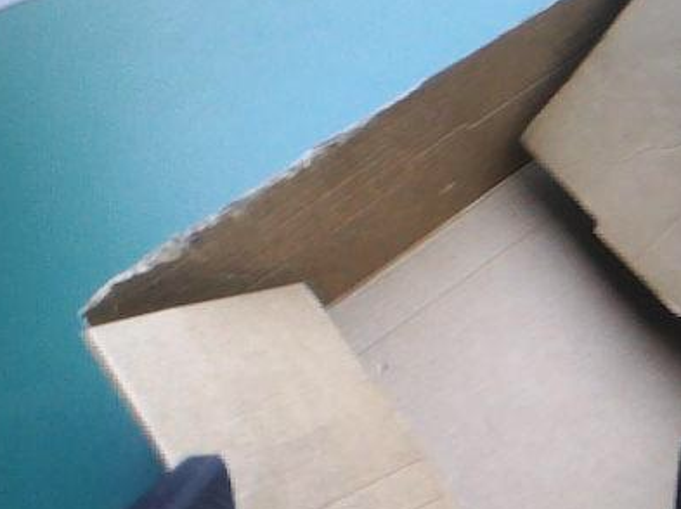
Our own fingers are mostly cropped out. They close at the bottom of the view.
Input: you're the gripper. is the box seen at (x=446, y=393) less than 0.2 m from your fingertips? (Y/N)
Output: N
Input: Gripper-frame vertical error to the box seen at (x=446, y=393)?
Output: down 0.120 m
